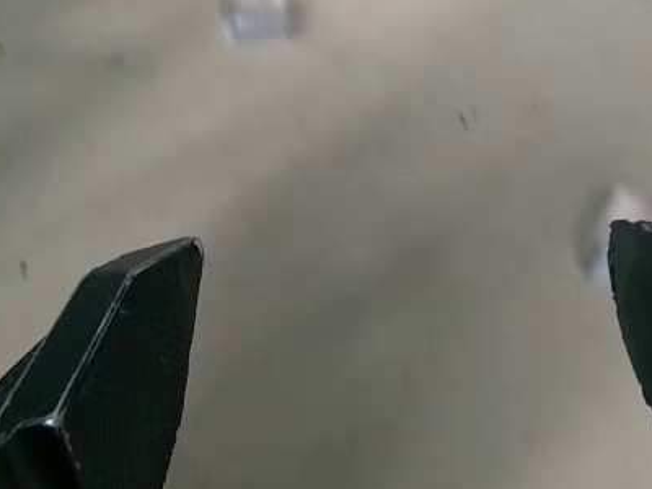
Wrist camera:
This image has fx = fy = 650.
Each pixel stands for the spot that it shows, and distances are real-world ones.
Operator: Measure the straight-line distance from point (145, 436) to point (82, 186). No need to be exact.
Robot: About 201mm.
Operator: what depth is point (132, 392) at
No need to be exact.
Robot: About 75mm.
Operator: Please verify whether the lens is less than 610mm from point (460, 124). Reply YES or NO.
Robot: YES.
